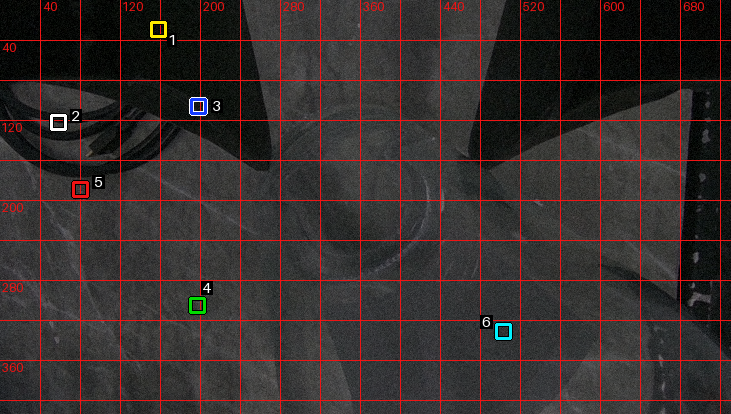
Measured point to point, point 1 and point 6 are eight inches apart.
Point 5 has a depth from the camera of nine inches.
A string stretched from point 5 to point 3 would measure eight inches.
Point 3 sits three inches from the camera.
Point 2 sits nine inches from the camera.
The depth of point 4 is nine inches.
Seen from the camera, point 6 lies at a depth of eight inches.
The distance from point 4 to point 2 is six inches.
